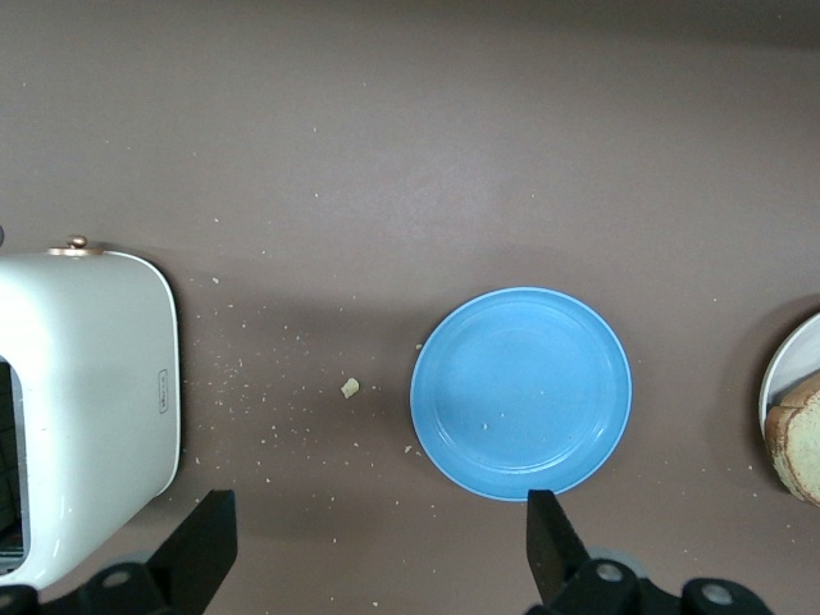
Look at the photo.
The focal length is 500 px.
[request] Which side of the photo is the toaster not on, left or right?
[reply] right
[request] Which half of the photo, right or left, would you crop off to keep the toaster?
[reply] right
